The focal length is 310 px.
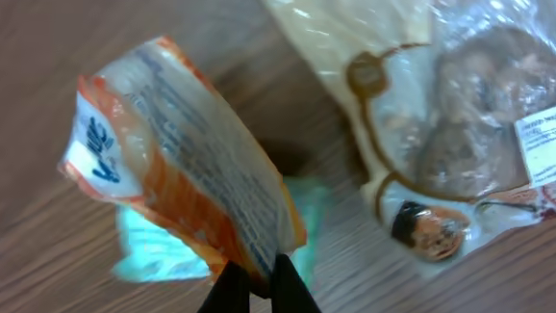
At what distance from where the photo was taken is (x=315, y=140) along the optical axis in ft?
0.614

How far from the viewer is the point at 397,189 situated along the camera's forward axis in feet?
0.572

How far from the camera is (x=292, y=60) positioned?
0.174 m

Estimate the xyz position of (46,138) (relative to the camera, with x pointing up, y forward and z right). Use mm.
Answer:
(11, 187, -144)

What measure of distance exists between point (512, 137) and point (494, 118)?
1.2 centimetres

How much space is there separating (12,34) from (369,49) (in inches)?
7.82

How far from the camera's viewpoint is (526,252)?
208mm

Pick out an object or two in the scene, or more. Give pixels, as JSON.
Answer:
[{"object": "orange-and-white crinkly plastic packet", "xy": [176, 161]}]

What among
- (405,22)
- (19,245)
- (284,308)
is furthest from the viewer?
(19,245)

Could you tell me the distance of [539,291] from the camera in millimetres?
216

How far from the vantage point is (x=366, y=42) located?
0.159 m

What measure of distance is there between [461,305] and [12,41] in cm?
32.9

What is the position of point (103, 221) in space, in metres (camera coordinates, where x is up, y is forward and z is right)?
(-0.044, 0.204, -0.117)

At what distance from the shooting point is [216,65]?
0.175m

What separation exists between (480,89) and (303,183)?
0.104 m

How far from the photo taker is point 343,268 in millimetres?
212

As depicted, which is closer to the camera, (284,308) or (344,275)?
(284,308)

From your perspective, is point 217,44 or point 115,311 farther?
point 115,311
